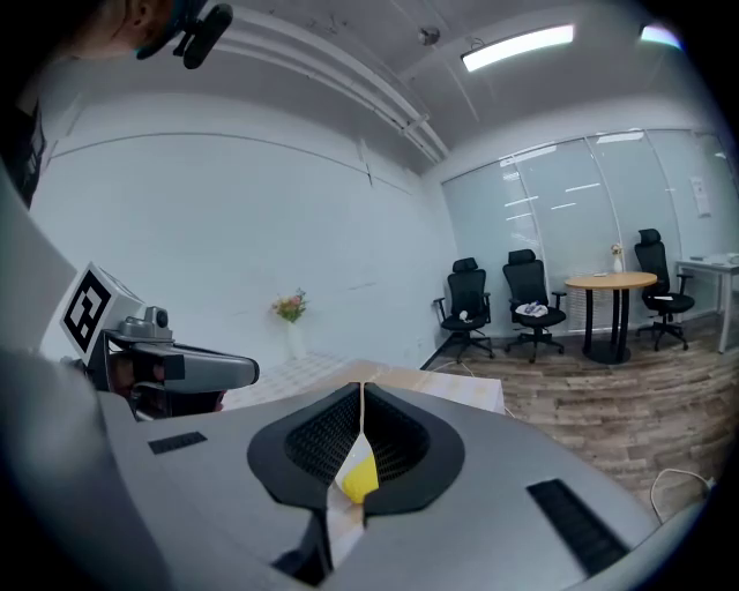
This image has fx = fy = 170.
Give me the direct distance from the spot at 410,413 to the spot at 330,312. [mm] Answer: approximately 1068 mm
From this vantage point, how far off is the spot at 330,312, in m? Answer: approximately 1.104 m
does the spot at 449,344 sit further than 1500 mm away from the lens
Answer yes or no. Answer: yes
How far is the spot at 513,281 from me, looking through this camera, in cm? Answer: approximately 170.2 cm
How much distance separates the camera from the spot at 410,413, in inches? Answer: approximately 2.6 in
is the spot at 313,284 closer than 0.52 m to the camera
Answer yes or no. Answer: no
